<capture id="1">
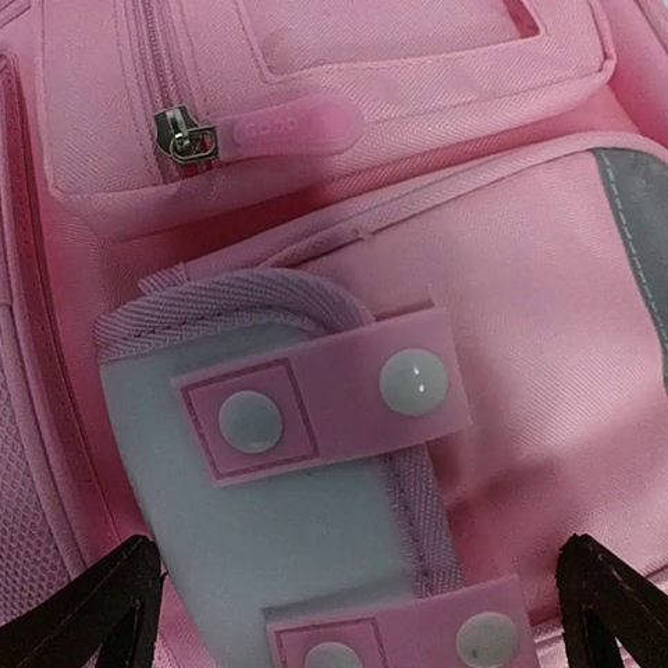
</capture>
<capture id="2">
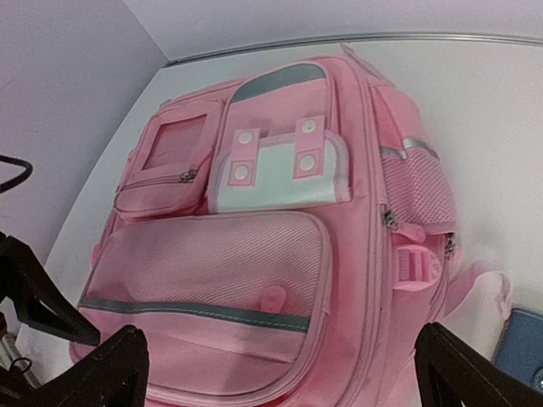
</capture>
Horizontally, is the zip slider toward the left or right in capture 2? right
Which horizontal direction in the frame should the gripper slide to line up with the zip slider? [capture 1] left
